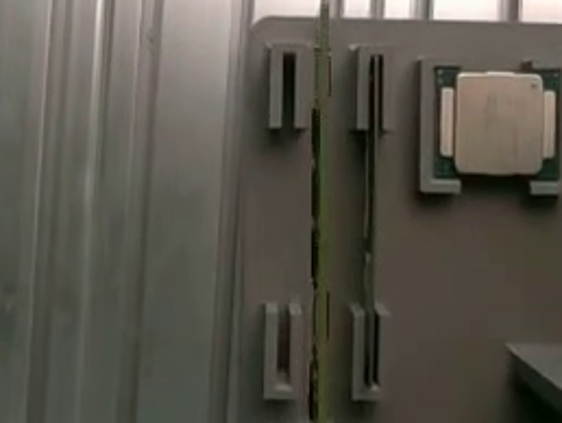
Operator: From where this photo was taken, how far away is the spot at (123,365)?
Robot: 37.9 centimetres
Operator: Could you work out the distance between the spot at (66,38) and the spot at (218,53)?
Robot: 6.8 centimetres
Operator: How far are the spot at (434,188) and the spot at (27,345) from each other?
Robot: 18.8 centimetres
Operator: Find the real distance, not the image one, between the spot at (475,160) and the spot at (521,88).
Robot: 3.6 centimetres
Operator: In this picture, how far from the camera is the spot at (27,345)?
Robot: 37.8 centimetres
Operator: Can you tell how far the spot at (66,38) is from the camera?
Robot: 37.3 centimetres
